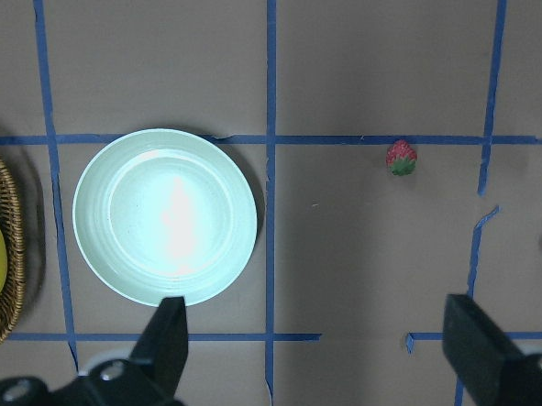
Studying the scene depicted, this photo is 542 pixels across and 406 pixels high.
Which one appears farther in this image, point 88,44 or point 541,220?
point 541,220

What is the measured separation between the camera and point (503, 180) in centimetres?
47.0

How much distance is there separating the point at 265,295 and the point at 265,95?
0.744ft

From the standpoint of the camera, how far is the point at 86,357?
52.2cm

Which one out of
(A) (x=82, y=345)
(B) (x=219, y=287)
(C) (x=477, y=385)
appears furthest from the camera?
(A) (x=82, y=345)

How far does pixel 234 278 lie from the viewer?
1.545ft

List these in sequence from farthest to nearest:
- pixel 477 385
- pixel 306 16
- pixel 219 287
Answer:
pixel 219 287, pixel 306 16, pixel 477 385

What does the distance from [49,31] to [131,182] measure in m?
0.174

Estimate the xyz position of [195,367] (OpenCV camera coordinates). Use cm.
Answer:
(-9.1, 19.9, 52.2)

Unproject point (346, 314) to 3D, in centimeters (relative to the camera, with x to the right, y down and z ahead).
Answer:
(8.9, 13.2, 50.5)

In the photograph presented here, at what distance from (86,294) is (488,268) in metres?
0.468

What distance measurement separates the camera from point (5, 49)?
1.475 ft

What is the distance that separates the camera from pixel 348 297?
1.643ft

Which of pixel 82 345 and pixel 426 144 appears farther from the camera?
pixel 82 345

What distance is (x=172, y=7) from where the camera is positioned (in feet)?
1.439

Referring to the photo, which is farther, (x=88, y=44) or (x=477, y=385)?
(x=88, y=44)

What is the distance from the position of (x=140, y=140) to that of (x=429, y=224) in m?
0.329

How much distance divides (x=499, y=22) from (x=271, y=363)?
1.498 ft

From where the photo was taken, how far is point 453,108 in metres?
0.455

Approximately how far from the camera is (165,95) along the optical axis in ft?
1.497

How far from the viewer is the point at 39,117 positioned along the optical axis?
46.3 centimetres

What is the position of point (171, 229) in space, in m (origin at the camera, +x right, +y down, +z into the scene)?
(-0.110, 0.030, 0.479)

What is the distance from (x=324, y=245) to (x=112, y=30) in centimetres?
32.0
